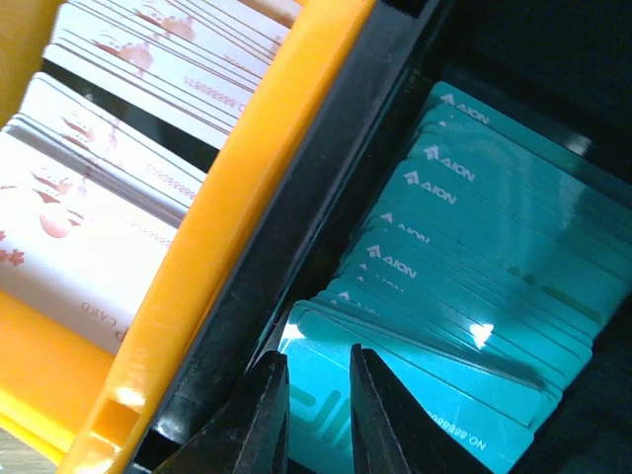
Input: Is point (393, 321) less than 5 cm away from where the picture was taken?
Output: nope
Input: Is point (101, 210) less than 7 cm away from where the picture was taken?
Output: nope
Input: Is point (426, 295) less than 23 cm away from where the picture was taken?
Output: yep
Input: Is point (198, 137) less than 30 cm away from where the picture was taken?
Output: yep
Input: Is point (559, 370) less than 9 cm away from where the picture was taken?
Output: nope
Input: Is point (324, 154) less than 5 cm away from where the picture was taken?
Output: nope
